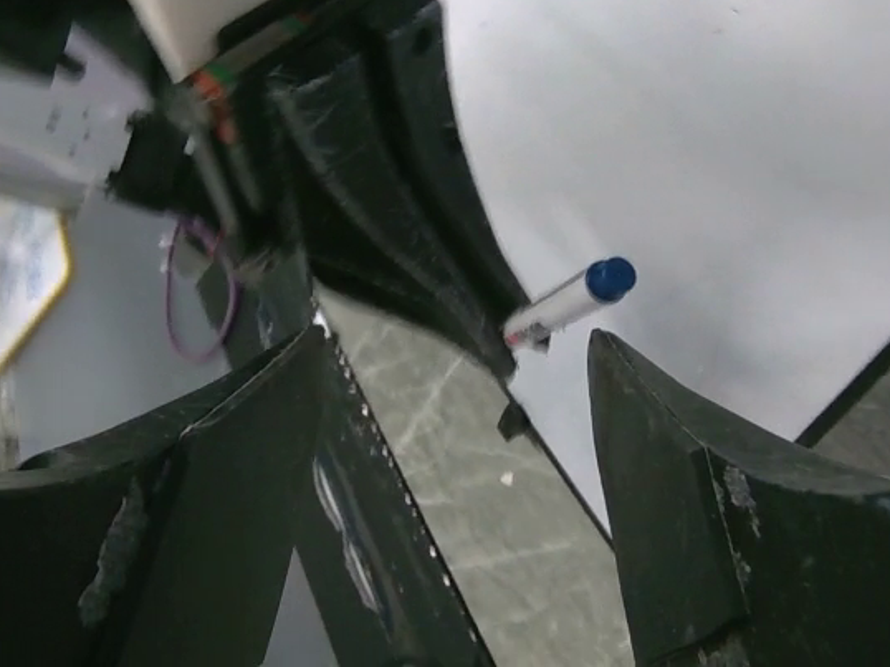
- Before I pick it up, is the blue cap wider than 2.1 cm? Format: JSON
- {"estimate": false}
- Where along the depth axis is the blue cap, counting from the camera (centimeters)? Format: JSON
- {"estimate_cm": 14.2}
